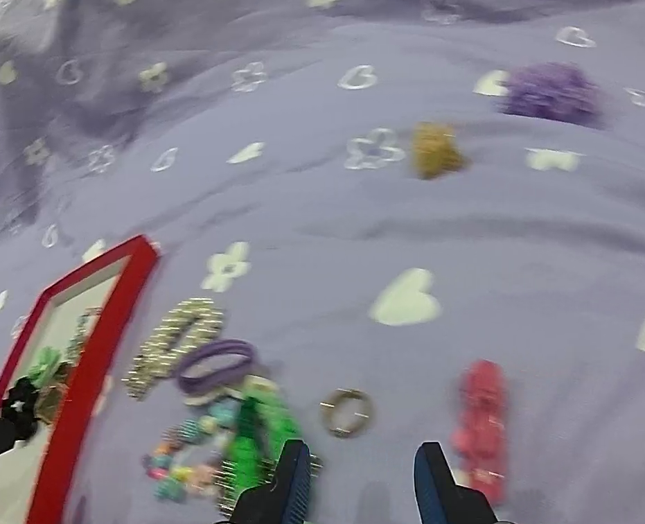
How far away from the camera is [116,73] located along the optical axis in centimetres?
51.8

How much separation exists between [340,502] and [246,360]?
0.325ft

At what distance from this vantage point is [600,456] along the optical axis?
0.120m

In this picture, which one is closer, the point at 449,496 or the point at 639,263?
the point at 449,496

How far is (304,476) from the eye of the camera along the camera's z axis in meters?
0.103

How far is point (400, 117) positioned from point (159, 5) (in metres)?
0.402

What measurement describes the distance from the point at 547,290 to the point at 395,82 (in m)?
0.292

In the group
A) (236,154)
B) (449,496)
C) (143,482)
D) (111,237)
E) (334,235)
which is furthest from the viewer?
(111,237)

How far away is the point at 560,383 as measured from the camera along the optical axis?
151 mm

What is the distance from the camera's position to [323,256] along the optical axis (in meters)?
0.274

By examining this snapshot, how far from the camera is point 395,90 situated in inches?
15.49

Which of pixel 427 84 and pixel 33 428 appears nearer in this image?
pixel 33 428

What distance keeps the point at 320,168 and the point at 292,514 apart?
29.6 centimetres

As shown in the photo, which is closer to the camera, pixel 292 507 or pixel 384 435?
pixel 292 507

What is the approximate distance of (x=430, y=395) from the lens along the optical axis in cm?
17.7

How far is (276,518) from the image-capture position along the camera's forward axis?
0.249 ft

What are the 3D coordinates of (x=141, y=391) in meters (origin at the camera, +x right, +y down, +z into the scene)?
(-0.126, 0.084, 0.264)

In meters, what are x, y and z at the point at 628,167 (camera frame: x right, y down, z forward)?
(0.175, -0.065, 0.201)

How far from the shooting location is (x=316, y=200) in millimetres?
319

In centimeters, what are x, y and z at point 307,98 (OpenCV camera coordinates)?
(-1.9, -17.8, 44.0)

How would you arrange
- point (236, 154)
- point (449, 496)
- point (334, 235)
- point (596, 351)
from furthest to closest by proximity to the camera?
point (236, 154) → point (334, 235) → point (596, 351) → point (449, 496)

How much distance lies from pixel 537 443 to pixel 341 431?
0.291ft

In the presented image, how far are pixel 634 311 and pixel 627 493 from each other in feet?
0.288
